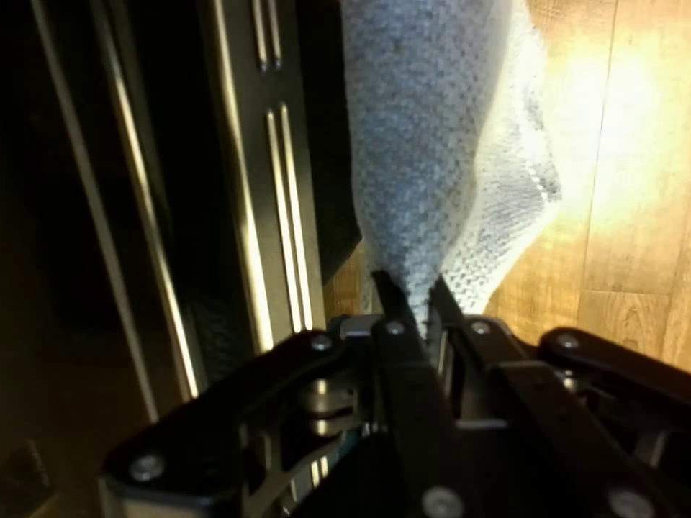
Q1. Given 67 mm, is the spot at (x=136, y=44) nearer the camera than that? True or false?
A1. false

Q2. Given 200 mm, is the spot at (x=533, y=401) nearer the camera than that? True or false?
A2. true

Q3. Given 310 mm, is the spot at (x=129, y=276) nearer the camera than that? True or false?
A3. true

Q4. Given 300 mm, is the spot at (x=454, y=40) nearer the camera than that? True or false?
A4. true

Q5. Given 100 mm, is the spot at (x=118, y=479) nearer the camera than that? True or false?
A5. true

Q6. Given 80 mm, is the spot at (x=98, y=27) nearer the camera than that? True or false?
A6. false

